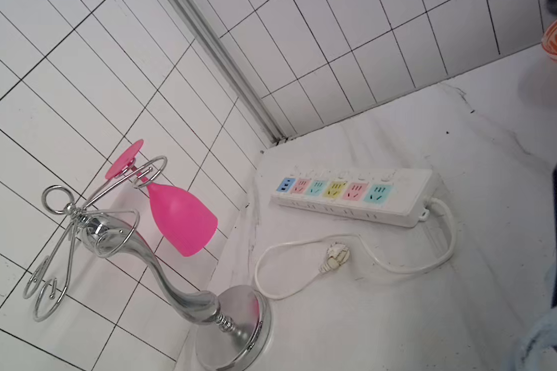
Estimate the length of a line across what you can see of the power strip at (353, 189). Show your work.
Real size: about 7.9 cm
Opposite edges: (353, 218), (354, 169)
Size in pixels = sqrt((354 - 353)^2 + (218 - 169)^2) = 49 px
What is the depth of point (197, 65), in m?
0.737
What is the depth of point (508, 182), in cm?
41.1
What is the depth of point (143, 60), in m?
0.642
